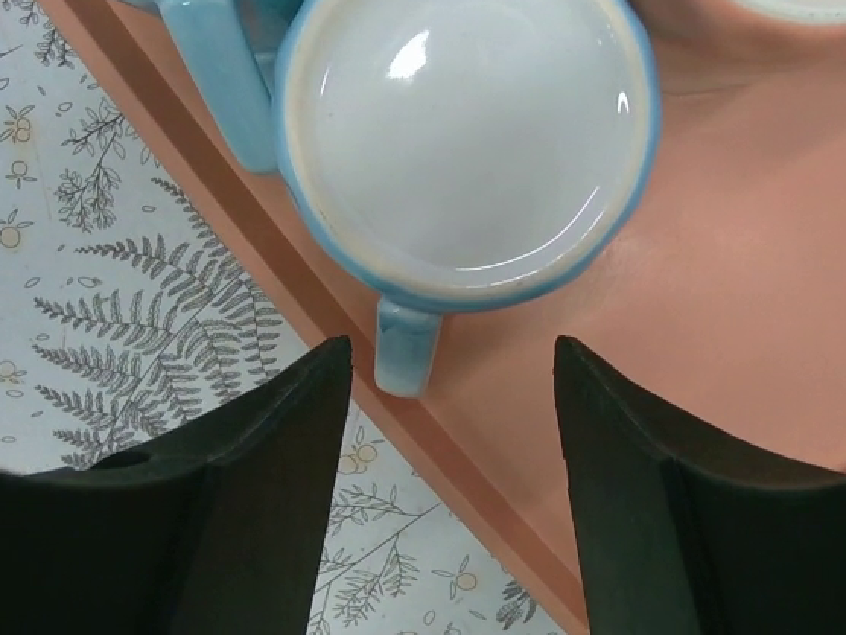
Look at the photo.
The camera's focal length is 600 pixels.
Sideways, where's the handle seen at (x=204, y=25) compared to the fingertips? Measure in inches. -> Left 1.9 inches.
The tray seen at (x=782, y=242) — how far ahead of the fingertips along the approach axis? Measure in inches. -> Approx. 2.6 inches.
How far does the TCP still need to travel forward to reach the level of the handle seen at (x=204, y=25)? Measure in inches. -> Approx. 1.3 inches.
